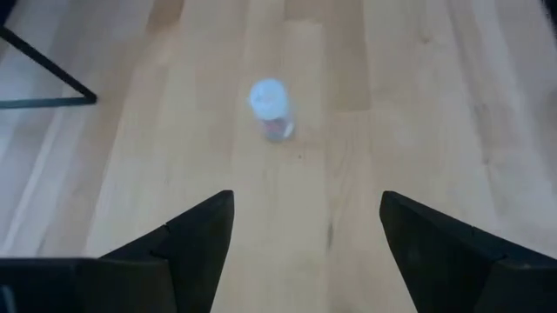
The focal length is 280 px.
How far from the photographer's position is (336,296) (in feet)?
0.75

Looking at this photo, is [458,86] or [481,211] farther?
[458,86]

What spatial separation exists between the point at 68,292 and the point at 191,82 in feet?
1.06

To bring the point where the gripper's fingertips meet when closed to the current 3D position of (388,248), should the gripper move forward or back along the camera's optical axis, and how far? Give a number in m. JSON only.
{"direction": "forward", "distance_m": 0.126}

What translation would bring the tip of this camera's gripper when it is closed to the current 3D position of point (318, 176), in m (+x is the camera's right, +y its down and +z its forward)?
(0.026, -0.003, 0.158)

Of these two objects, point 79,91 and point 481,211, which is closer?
point 481,211

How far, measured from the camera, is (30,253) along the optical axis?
0.28 meters

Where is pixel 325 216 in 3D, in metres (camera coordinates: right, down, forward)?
(0.040, 0.052, 0.252)

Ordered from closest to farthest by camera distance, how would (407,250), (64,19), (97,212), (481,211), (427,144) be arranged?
(407,250), (481,211), (427,144), (97,212), (64,19)

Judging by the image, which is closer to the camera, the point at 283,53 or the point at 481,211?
the point at 481,211

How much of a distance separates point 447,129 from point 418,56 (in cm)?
8.9

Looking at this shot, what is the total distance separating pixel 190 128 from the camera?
308mm

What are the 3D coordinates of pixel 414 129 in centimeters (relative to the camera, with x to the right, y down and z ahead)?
(12.9, -2.9, 27.1)

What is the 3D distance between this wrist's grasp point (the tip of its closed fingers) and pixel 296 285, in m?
0.15

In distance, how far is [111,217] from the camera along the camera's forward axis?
0.28 m

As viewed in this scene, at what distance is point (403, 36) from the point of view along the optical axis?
1.024ft

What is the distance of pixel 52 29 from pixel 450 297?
547 millimetres

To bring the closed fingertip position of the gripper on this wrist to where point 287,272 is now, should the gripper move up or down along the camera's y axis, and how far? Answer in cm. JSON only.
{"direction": "down", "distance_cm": 7.8}

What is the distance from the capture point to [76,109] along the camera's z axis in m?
0.34

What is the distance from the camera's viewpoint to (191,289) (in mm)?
73

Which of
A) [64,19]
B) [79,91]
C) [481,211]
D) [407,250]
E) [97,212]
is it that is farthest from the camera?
[64,19]

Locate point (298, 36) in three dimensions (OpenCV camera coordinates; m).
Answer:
(0.020, -0.146, 0.334)

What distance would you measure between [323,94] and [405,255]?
0.23m

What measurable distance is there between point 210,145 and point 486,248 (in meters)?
0.27

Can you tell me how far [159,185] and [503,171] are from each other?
0.32 m

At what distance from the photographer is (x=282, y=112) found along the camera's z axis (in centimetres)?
24.2

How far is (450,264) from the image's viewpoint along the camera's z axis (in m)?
0.07
